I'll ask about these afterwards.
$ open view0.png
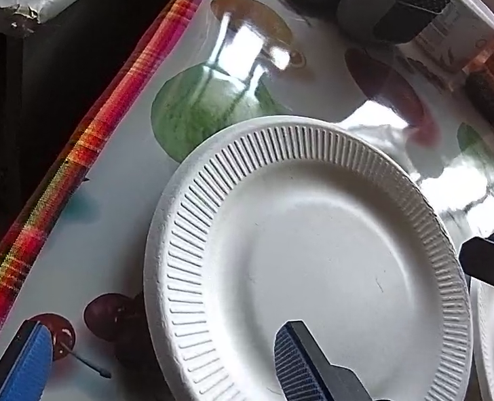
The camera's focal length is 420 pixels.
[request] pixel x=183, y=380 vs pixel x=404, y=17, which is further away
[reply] Pixel x=404, y=17.
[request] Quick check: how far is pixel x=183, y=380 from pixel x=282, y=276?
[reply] 2.6 inches.
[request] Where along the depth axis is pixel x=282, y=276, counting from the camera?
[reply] 6.9 inches.
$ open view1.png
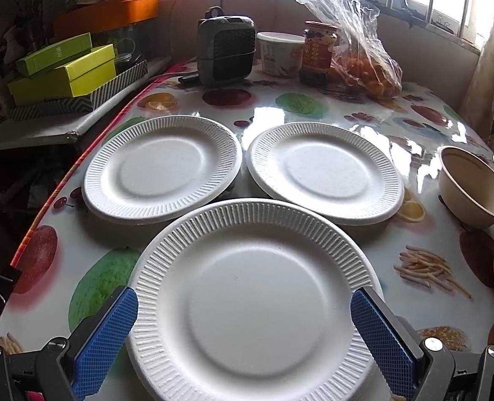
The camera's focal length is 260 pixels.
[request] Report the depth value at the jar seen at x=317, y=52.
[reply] 17.1 inches.
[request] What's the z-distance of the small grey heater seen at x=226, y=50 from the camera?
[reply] 15.9 inches.
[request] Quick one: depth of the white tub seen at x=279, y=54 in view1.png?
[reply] 18.9 inches.
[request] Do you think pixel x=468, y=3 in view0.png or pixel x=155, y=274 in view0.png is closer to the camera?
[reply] Pixel x=155, y=274 in view0.png.
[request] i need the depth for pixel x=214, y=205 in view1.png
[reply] 8.1 inches.
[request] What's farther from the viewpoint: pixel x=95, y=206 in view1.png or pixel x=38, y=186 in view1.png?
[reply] Pixel x=38, y=186 in view1.png.
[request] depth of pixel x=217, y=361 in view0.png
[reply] 5.5 inches.
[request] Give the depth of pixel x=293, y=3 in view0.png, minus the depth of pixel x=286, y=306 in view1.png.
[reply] 6.8 inches.
